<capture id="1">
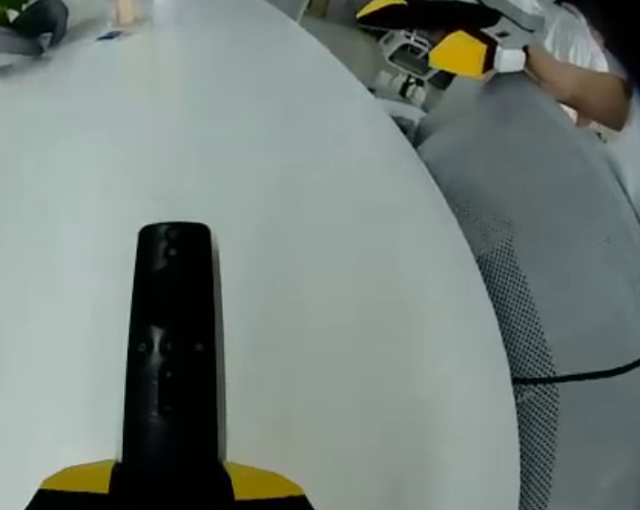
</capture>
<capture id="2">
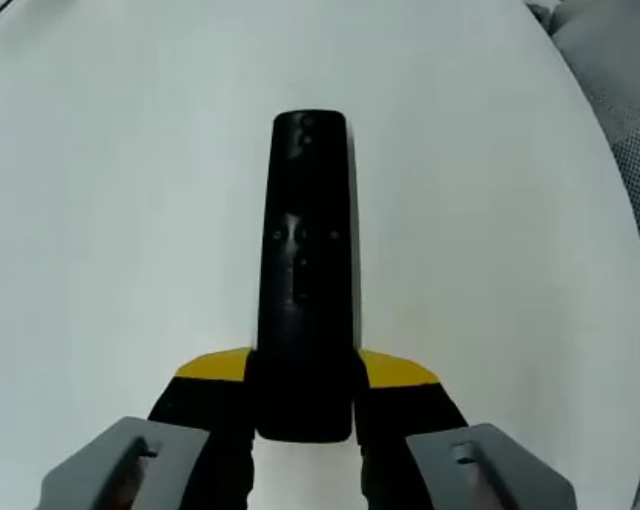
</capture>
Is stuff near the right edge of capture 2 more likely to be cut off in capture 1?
no

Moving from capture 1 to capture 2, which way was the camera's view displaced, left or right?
left

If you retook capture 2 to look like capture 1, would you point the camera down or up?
up

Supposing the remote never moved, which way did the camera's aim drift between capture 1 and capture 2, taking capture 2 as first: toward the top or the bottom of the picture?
the top

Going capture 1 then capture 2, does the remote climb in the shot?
yes

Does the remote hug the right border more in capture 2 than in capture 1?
yes

